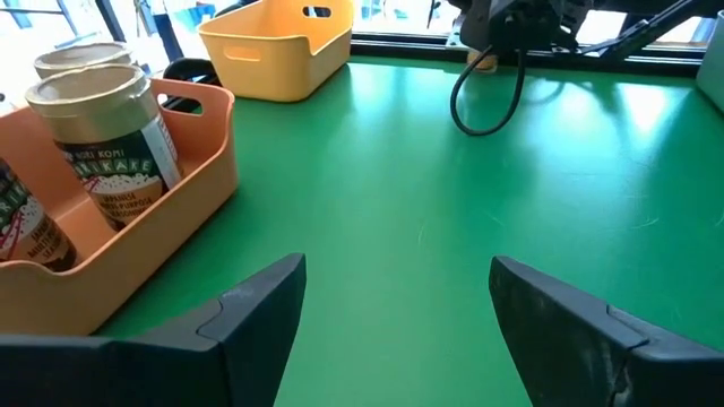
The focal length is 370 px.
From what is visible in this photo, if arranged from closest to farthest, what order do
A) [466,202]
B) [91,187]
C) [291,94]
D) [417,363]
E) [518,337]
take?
[518,337], [417,363], [91,187], [466,202], [291,94]

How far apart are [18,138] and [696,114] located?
2.044 feet

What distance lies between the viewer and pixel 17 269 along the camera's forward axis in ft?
0.513

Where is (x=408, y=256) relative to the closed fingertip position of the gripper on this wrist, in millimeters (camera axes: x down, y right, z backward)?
(14, 20, -141)

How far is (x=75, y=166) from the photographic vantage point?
0.699 feet

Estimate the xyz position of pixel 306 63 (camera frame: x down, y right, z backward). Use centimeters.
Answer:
(-16.5, -6.8, -41.7)

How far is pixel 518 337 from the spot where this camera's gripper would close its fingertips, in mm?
36

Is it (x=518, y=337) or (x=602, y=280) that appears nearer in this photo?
(x=518, y=337)

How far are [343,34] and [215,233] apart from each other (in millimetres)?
347

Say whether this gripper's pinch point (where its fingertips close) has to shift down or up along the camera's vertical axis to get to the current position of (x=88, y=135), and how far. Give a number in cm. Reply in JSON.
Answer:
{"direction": "up", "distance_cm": 5.8}

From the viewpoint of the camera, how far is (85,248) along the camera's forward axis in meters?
0.261

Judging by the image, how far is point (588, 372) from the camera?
65 mm

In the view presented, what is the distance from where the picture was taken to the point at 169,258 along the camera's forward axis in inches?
10.00

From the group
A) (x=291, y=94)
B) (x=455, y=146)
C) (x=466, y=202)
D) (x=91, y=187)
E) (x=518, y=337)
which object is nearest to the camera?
(x=518, y=337)

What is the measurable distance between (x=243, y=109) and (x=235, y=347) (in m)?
0.414

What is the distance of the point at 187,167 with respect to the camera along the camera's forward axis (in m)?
0.322

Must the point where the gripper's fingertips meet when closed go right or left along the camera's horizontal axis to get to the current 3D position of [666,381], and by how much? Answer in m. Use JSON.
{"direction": "right", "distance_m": 0.032}

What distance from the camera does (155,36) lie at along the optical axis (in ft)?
9.047

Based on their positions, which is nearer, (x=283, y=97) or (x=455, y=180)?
(x=455, y=180)

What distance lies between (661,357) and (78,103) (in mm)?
243

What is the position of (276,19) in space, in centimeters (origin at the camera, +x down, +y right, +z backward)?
(-28.9, -13.6, -55.9)

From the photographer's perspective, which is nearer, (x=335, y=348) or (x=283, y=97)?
(x=335, y=348)

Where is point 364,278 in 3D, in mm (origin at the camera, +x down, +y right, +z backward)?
(46, 0, -237)

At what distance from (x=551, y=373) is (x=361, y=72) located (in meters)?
0.492

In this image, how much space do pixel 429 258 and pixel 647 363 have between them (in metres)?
0.195

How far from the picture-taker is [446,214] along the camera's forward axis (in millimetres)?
282

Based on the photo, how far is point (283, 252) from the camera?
0.256 m
